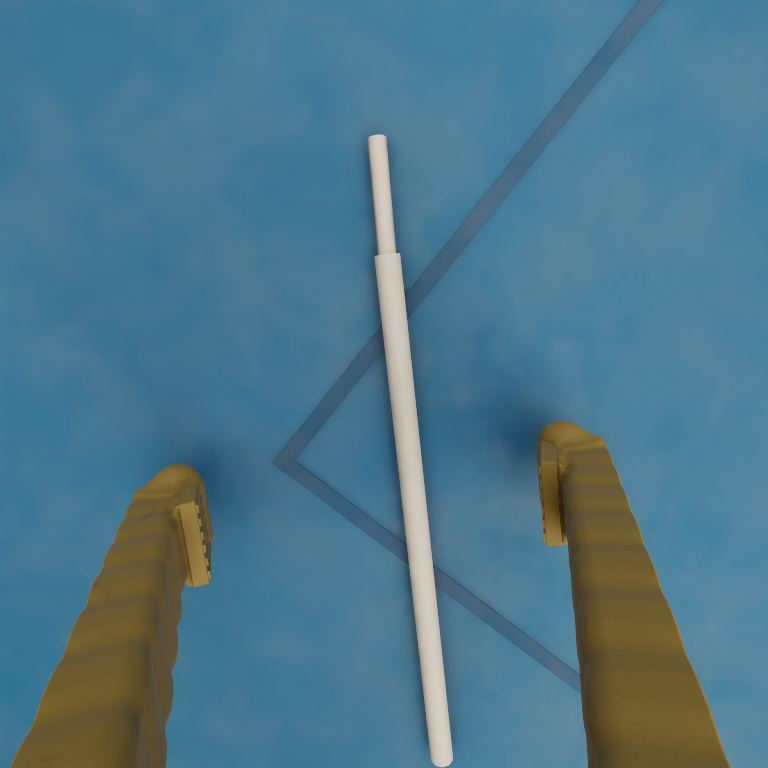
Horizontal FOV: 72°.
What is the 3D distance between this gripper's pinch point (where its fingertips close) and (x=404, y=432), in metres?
0.030

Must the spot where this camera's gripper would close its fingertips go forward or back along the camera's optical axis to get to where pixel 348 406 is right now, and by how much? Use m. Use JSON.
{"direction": "forward", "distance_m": 0.024}

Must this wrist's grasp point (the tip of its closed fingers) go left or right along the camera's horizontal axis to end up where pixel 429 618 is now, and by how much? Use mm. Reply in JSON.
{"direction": "right", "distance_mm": 27}

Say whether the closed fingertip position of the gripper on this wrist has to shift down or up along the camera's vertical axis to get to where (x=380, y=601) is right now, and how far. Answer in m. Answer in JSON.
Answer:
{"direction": "down", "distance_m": 0.067}

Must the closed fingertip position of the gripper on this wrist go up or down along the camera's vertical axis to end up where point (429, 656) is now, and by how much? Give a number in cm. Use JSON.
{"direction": "down", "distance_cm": 9.1}

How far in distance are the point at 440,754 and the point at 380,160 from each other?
29.2cm

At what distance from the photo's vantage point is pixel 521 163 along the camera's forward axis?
0.769 feet

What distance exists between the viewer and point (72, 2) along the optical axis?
0.225m

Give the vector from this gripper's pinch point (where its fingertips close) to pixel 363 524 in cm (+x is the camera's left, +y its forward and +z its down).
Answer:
(0.6, 3.2, 2.5)

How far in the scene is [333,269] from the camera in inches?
9.55

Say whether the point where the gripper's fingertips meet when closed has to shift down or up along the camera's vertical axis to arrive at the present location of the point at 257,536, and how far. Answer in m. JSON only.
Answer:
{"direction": "down", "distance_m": 0.032}

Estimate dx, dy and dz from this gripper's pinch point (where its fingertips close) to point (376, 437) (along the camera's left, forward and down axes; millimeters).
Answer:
(-1, 26, -19)

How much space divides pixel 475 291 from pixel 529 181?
5.4 cm

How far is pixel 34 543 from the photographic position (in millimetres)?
263

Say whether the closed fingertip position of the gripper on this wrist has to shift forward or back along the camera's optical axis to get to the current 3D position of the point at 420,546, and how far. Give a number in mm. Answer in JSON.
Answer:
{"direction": "forward", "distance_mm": 23}

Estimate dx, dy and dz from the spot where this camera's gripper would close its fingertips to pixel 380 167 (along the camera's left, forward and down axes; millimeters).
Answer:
(-3, -3, -138)

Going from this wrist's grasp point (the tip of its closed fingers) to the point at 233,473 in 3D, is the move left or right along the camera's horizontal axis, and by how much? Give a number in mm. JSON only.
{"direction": "left", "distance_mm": 69}

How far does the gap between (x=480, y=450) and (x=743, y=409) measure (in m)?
0.129

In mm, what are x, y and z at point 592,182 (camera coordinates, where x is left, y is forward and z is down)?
(-94, 237, -91)

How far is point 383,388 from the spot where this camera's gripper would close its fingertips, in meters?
0.048
